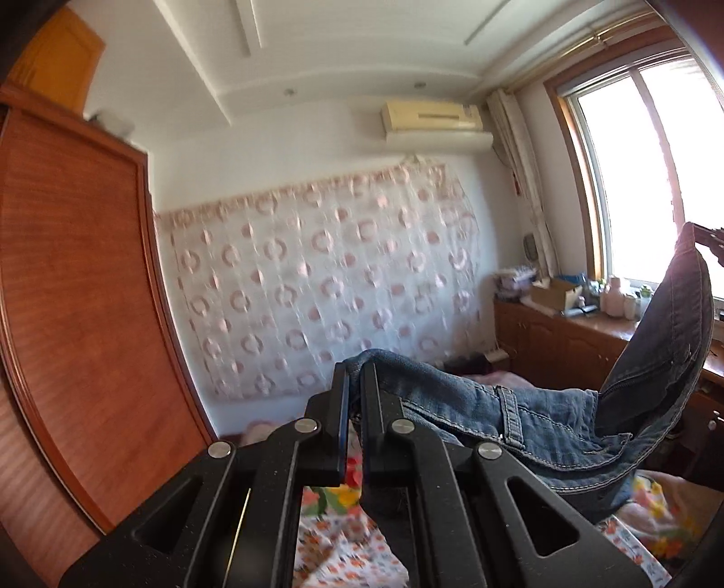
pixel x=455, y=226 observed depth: 193.7 cm.
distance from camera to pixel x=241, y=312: 181.7 cm.
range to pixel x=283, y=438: 7.2 cm.
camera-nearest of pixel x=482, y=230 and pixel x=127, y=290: Pixel x=127, y=290.
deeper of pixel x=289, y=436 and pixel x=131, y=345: Pixel x=131, y=345.
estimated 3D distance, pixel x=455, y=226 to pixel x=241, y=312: 165.7 cm.
